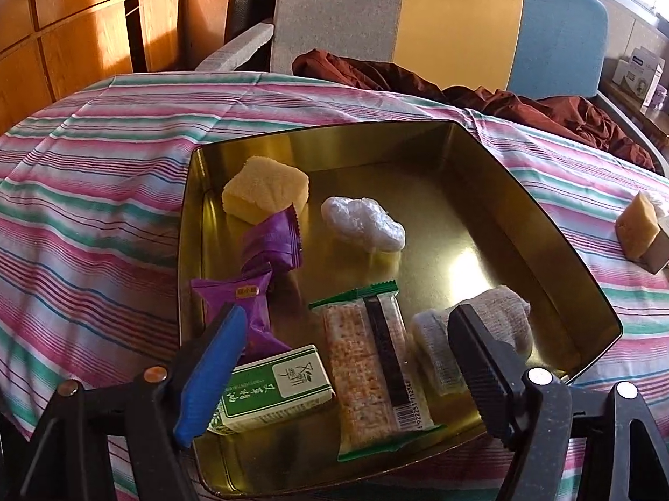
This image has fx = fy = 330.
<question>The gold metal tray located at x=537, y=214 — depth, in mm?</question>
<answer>Approx. 253mm.</answer>
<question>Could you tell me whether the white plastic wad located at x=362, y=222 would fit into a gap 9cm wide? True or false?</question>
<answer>True.</answer>
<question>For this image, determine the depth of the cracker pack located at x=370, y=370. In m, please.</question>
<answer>Approx. 0.174m.</answer>
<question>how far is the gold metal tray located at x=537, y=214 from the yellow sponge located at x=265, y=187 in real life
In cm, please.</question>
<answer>Approx. 23.4cm.</answer>
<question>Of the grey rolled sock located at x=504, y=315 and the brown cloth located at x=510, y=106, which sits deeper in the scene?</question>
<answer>The brown cloth.</answer>
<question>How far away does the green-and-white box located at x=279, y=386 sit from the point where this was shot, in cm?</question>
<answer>Approx. 15.6cm.</answer>
